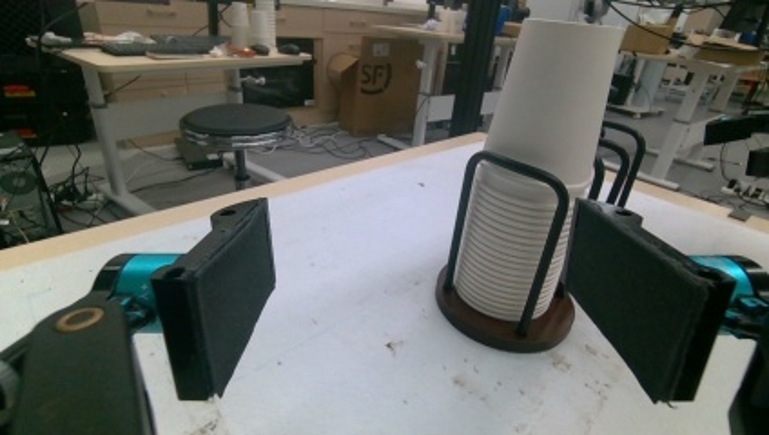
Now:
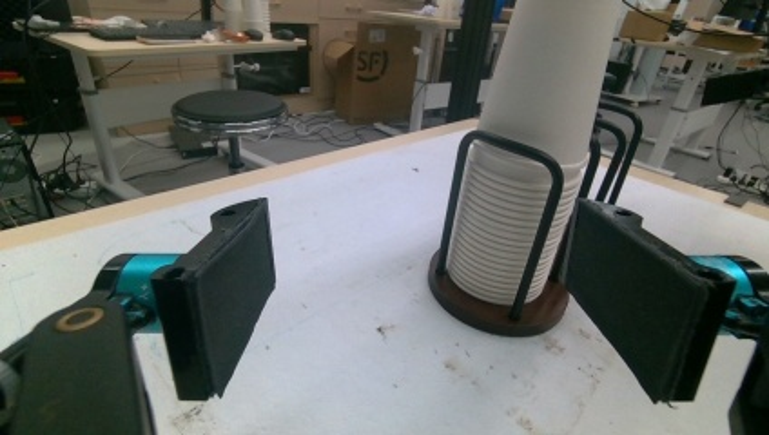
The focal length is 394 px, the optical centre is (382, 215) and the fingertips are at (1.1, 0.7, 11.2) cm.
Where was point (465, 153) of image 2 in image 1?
[472, 172]
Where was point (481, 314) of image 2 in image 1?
[489, 330]
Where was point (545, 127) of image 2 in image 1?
[550, 149]
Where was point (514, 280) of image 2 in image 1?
[521, 296]
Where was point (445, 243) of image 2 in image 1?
[452, 260]
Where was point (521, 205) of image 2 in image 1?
[527, 224]
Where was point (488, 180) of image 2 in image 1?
[495, 199]
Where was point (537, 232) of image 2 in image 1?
[544, 250]
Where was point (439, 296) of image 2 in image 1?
[447, 312]
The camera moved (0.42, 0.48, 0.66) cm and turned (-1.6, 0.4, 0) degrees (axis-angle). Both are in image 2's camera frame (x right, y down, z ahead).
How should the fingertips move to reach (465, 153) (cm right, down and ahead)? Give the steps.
Match in image 1: (472, 172)
Lens distortion: small
Without the rotation = (472, 172) rotated by (1.6, -0.4, 0) degrees = (469, 161)
Disparity in y = 161 − 153 = 8 px, too small to triangulate
Depth by eye ≈ 25.5 cm
Right of the camera = (x − centre x) × depth ÷ focal length = (465 − 382) × 25.5 ÷ 394 = 5.4 cm
Down from the camera = (y − centre y) × depth ÷ focal length = (153 − 215) × 25.5 ÷ 394 = -4.0 cm
From the fingertips = (right, down, depth) − fingertips = (5.4, -4.0, 25.5) − (1.1, 0.7, 11.2) = (4.3, -4.7, 14.3) cm
Is that point where the fingertips would close? no
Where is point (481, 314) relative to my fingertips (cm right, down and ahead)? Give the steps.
Match in image 1: (489, 330)
Lens distortion: small
Without the rotation = (489, 330) rotated by (1.6, -0.4, 0) degrees = (485, 318)
Disparity in x = 485 − 481 = 4 px, too small to triangulate
Depth by eye ≈ 26.9 cm
Right of the camera = (x − centre x) × depth ÷ focal length = (481 − 382) × 26.9 ÷ 394 = 6.8 cm
Down from the camera = (y − centre y) × depth ÷ focal length = (314 − 215) × 26.9 ÷ 394 = 6.8 cm
From the fingertips = (right, down, depth) − fingertips = (6.8, 6.8, 26.9) − (1.1, 0.7, 11.2) = (5.7, 6.1, 15.7) cm
Is that point where the fingertips would close? no
